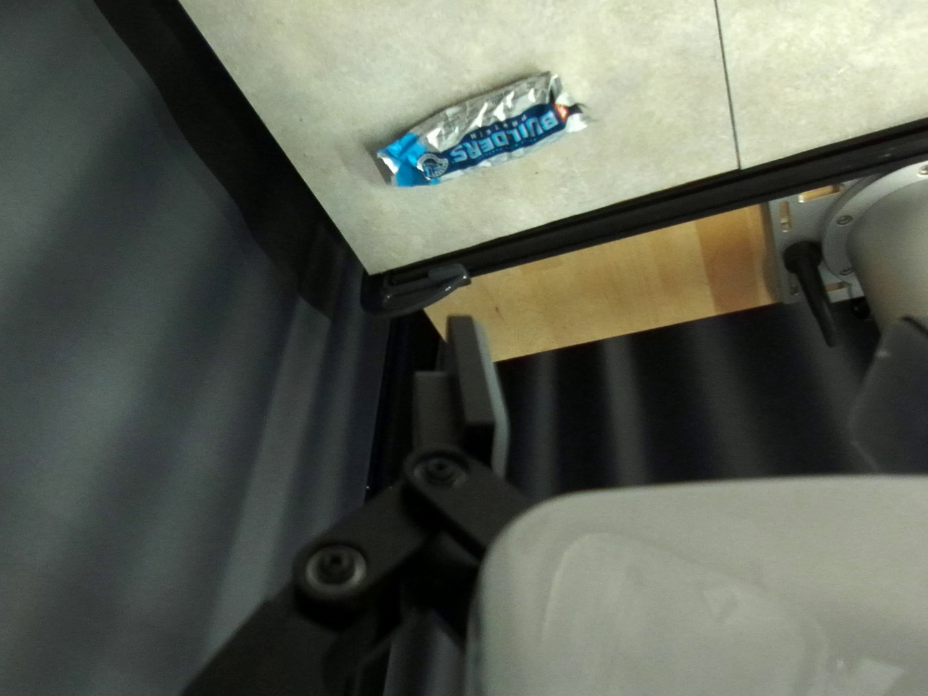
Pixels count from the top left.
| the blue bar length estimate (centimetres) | 12.9 |
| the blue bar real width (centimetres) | 4.7 |
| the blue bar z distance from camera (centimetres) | 47.1 |
